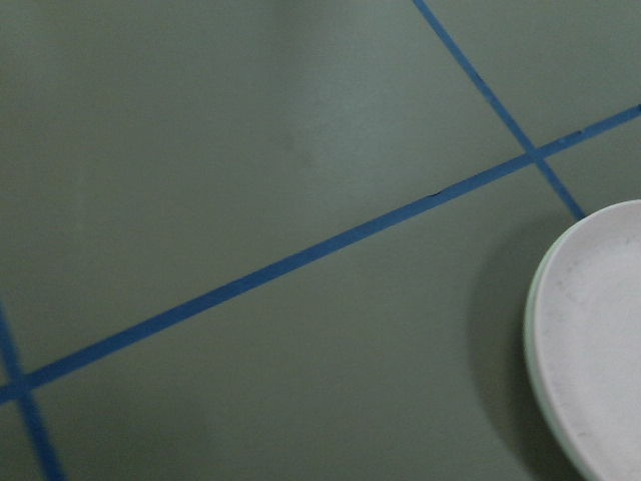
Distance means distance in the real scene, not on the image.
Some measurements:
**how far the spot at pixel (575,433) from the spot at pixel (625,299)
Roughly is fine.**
It's about 10 centimeters.

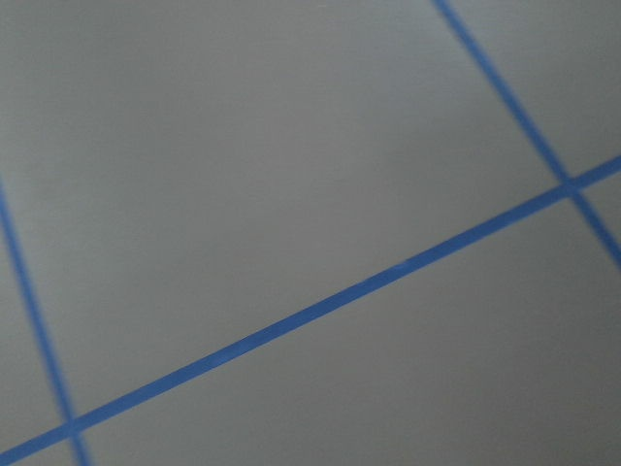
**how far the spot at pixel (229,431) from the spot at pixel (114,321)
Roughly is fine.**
It's about 12 centimeters.

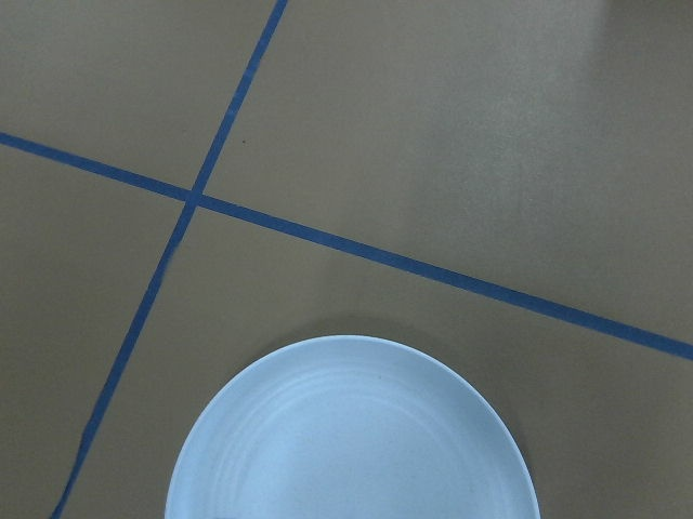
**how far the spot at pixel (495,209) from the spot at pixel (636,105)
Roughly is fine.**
It's about 13 centimeters.

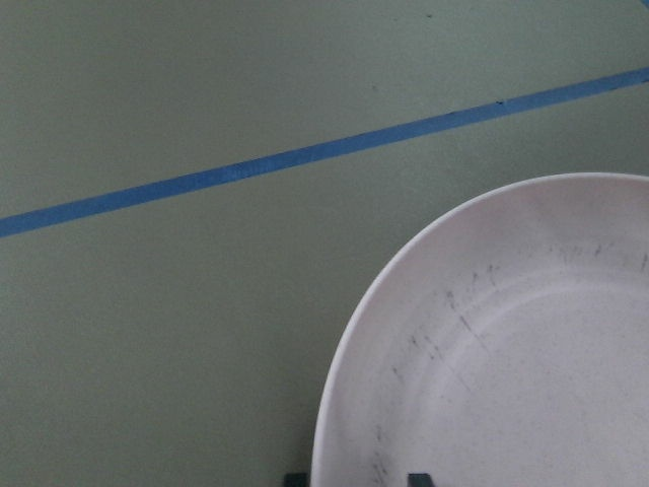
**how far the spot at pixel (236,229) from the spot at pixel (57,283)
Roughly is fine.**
It's about 8 centimeters.

